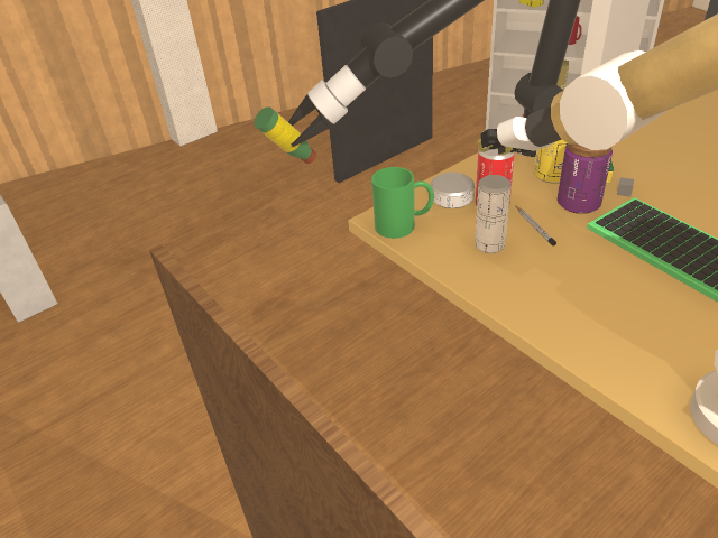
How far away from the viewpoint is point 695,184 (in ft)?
4.048

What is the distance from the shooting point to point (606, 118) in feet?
2.422

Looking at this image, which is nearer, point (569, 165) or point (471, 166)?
point (569, 165)

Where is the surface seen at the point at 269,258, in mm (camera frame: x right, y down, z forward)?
(-355, -42, 2515)

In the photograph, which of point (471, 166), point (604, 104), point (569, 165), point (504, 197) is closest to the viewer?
point (604, 104)

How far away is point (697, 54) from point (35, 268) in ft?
7.299

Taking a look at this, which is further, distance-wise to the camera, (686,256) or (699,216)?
(699,216)

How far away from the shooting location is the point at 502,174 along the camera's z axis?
1149 millimetres

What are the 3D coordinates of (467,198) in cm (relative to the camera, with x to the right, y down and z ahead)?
(20.9, -13.5, 121.8)

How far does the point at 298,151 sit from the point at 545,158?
0.483m

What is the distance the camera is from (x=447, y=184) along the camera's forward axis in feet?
4.037

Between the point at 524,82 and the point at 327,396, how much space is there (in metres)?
1.114

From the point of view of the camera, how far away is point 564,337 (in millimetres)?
950

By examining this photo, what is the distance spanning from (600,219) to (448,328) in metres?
1.060

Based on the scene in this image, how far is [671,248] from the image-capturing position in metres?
1.066

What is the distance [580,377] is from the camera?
35.12 inches

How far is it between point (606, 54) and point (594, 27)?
0.116m

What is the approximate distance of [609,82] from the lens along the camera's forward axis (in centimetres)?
71.5

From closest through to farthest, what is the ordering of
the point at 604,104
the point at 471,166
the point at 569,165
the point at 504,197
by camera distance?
the point at 604,104 → the point at 504,197 → the point at 569,165 → the point at 471,166

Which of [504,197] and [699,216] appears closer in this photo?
[504,197]

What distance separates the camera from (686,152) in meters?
1.324

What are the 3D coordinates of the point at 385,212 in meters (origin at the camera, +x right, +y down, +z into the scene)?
(0.047, -0.102, 1.134)

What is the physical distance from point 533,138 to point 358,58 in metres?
0.412
